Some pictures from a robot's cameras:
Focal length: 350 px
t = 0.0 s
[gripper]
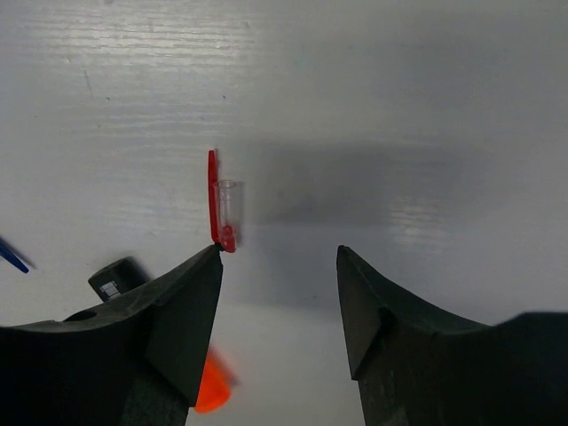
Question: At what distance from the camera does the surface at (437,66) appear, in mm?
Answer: 144 millimetres

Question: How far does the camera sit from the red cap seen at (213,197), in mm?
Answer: 168 millimetres

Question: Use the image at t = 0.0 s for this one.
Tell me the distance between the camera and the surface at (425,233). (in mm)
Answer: 174 millimetres

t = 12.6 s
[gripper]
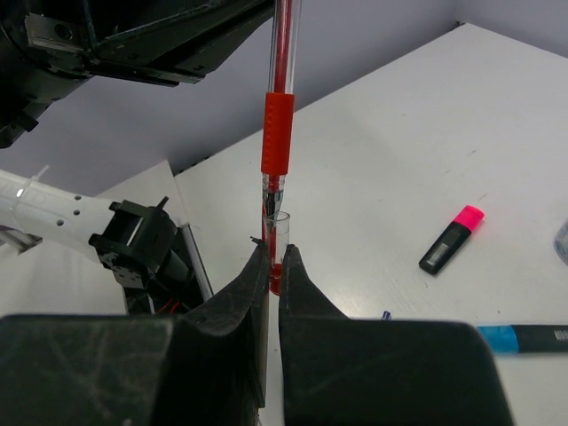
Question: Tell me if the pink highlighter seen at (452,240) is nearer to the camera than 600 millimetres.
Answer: yep

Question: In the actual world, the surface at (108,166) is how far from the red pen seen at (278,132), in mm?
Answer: 633 millimetres

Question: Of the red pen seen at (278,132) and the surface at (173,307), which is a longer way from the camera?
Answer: the surface at (173,307)

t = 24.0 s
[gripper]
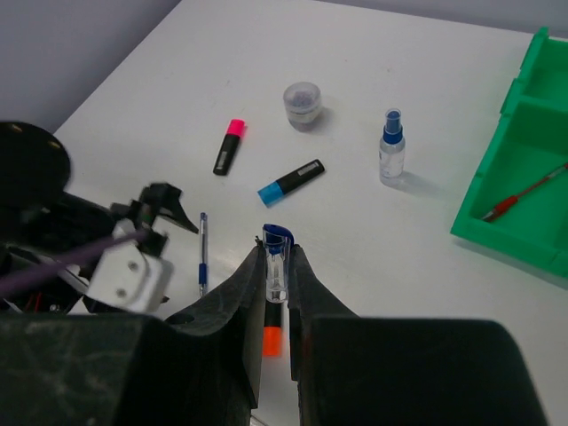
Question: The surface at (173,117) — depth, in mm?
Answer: 656 millimetres

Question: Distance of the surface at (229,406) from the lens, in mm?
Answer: 64 millimetres

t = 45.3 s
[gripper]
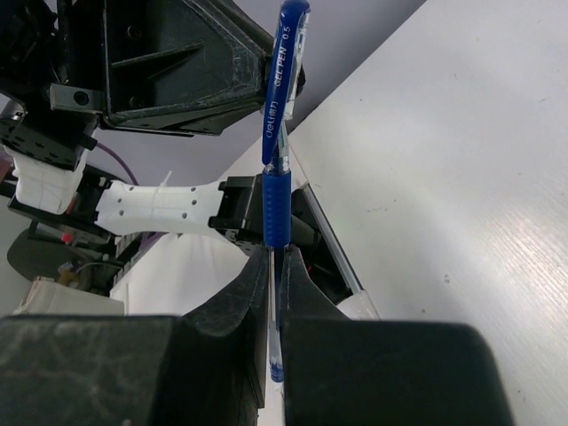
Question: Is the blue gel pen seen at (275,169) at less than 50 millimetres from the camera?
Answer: nope

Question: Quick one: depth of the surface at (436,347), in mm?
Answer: 32 millimetres

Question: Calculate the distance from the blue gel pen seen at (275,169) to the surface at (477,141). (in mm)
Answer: 349 millimetres

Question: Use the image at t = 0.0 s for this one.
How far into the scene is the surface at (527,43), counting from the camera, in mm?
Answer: 141 millimetres

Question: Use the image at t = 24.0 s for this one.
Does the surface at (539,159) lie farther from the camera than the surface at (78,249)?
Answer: yep

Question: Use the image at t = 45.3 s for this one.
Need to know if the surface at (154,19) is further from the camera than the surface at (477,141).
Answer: nope

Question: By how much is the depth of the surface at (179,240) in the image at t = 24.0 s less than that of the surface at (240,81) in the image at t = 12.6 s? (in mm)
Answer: 134 millimetres

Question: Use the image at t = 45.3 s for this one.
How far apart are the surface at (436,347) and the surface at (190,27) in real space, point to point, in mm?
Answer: 136 millimetres

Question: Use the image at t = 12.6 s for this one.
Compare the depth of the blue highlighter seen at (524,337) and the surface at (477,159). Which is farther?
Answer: the surface at (477,159)

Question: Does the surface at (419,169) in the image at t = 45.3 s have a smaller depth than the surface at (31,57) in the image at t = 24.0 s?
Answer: yep

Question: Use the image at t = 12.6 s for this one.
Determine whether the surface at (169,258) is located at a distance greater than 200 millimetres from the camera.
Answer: yep

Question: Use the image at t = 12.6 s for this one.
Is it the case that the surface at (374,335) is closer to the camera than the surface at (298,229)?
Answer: yep

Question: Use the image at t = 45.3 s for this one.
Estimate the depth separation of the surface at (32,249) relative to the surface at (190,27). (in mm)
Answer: 2013 millimetres

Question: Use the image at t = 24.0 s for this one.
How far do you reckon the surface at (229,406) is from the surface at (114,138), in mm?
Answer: 710 millimetres

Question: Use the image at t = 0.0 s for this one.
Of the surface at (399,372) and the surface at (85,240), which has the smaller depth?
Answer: the surface at (399,372)

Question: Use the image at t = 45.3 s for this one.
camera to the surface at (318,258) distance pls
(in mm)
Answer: 456 millimetres

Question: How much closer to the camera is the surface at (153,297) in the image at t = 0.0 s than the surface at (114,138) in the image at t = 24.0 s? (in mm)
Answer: 579 millimetres

